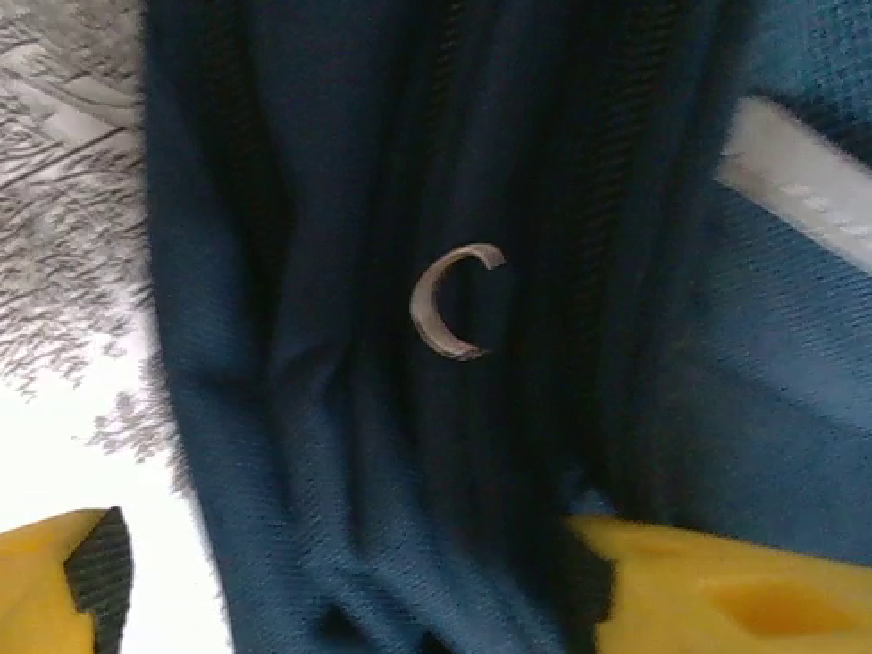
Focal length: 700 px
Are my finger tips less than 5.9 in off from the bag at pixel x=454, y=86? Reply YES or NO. YES.
